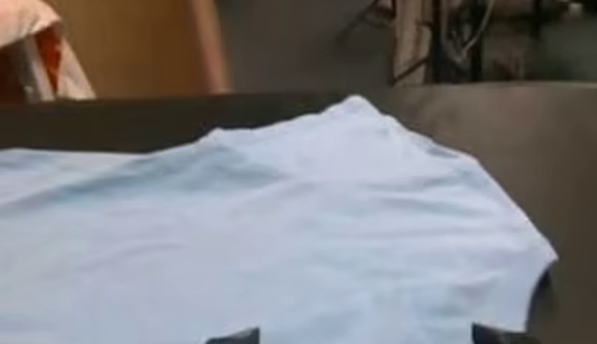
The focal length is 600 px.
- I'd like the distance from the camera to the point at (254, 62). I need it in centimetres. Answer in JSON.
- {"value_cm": 328.4}
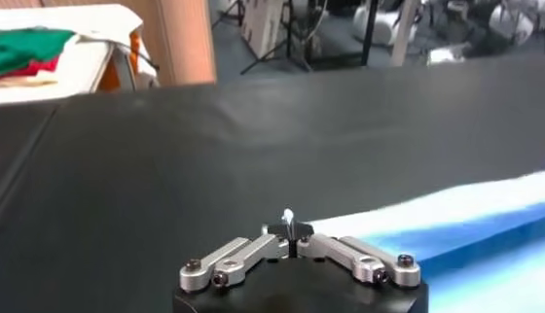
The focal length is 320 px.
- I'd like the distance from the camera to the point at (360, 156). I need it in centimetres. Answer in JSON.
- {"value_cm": 39.1}
